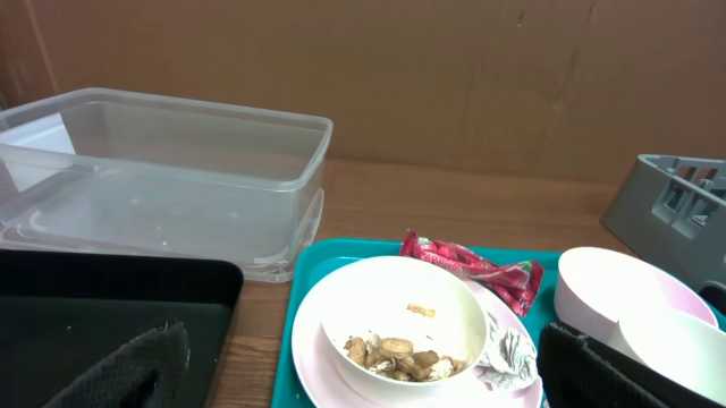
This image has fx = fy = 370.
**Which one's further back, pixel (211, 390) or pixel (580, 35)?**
Pixel (580, 35)

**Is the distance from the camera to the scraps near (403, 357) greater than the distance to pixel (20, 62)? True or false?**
False

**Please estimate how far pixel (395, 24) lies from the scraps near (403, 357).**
44.1 cm

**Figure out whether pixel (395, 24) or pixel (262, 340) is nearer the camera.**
Pixel (262, 340)

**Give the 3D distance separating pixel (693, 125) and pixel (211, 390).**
78.1 cm

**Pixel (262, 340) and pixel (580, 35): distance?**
57.7 cm

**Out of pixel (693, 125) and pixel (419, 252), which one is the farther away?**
Pixel (693, 125)

